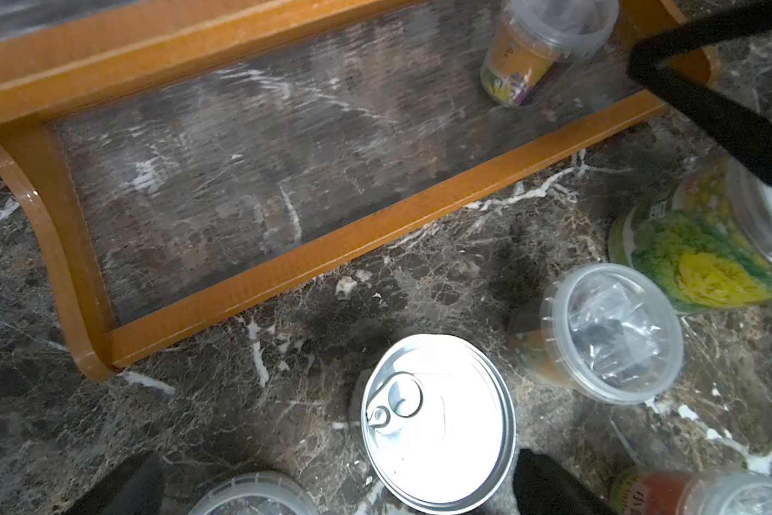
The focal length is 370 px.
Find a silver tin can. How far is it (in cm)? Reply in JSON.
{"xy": [430, 410], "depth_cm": 17.7}
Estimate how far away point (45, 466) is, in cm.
20.8
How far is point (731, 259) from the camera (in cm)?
19.9
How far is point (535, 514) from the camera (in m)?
0.089
